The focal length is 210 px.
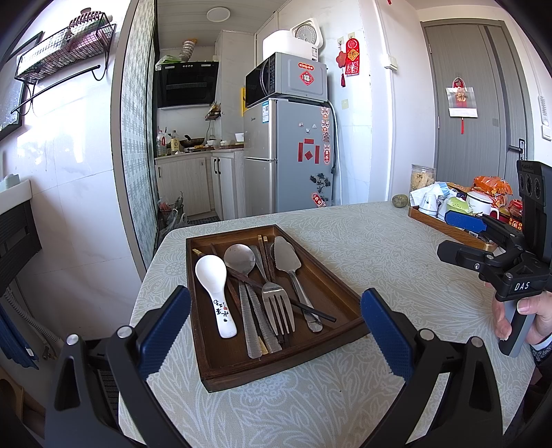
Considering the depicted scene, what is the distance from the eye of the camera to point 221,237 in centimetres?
37.7

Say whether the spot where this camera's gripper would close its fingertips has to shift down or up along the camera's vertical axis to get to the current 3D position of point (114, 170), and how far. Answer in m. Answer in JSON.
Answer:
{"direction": "up", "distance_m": 0.212}

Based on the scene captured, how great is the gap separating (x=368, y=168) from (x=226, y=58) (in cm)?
197.6

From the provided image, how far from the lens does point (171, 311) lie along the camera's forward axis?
0.275ft

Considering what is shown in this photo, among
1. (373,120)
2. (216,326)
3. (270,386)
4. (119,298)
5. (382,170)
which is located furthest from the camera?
(382,170)

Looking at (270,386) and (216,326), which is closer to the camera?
(270,386)

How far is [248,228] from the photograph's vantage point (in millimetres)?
399

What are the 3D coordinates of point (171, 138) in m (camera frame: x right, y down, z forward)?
(-1.083, -0.946, 1.904)

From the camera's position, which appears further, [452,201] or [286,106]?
[286,106]

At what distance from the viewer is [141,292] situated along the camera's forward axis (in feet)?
0.836

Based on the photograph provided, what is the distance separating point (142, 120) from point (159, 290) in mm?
1505

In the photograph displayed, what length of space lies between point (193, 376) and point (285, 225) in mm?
383

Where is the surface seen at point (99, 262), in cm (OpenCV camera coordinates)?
(-60.9, 12.1, 54.8)

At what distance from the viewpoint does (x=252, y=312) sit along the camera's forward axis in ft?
0.710

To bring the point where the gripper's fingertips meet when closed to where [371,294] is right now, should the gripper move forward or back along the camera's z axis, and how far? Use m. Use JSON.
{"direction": "back", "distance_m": 0.038}

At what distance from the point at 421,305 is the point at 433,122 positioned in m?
1.626

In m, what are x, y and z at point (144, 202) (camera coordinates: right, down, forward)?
(-0.839, -0.167, 1.177)

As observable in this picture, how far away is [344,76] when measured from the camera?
90.7 centimetres

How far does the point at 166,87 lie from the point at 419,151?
262.1cm

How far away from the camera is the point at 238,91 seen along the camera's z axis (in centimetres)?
192.2

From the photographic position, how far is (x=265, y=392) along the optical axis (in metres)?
0.139

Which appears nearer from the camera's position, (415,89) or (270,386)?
(270,386)

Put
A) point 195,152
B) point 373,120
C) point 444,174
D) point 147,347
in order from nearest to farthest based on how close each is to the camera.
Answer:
point 147,347 < point 373,120 < point 444,174 < point 195,152

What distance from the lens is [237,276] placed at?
26.6 cm

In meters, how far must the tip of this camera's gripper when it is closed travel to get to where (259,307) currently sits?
0.103

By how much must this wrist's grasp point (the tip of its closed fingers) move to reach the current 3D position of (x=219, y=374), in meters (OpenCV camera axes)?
(-0.041, 0.076, -0.002)

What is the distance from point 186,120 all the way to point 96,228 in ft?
7.085
